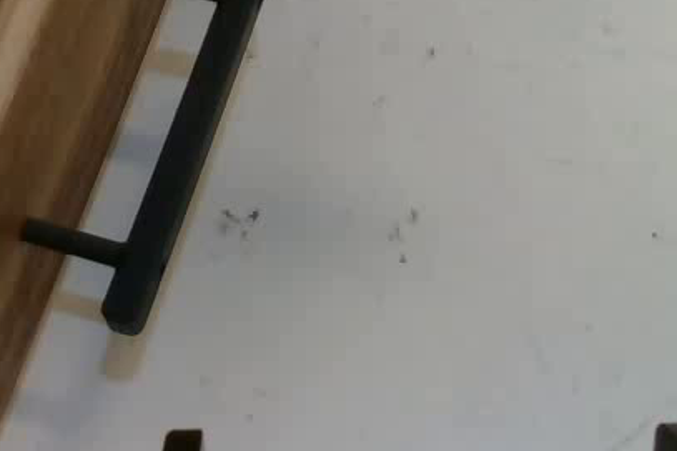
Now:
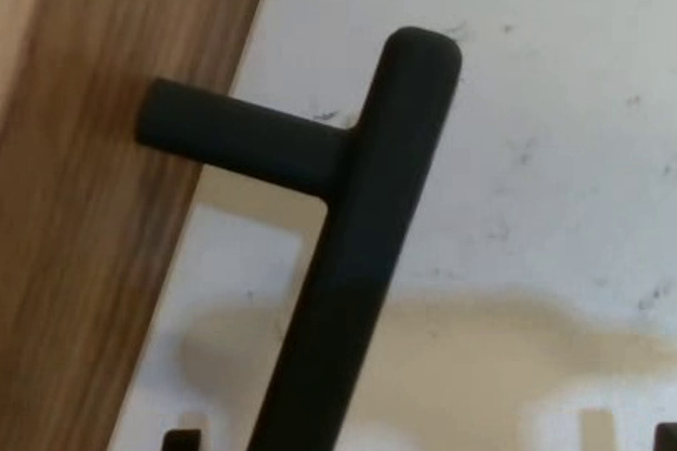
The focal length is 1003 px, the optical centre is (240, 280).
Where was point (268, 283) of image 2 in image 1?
hidden
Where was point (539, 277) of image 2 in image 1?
[326, 94]
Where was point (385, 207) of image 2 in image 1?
out of view
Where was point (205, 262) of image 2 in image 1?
[151, 96]
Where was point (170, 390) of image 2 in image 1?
[131, 159]
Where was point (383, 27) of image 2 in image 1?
out of view
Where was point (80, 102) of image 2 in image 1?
out of view
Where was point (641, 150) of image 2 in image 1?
[372, 37]
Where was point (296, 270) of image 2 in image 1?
hidden
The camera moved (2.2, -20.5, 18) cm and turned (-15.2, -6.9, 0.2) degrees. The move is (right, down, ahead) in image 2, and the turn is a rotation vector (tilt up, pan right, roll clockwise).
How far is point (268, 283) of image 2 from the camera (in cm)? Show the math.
Same point in image 1: hidden, so can't triangulate
Depth ≈ 25.6 cm
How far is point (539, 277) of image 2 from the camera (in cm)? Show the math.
Same point in image 1: (326, 94)
Lens distortion: small
With the camera's turn undone = (326, 94) rotated by (15.2, 6.9, -0.2) degrees = (463, -210)
Shift in y = -210 - 277 = -487 px
Pixels from centre = -210 - 280 = -490 px
Depth = (focal length * move down - pixels from centre * move ahead) / shift = (1003 * (-20.5) - (-490) * 18) / (-487) = (-20561.5 - (-8820)) / (-487) = -11741.5 / (-487) = 24.1 cm
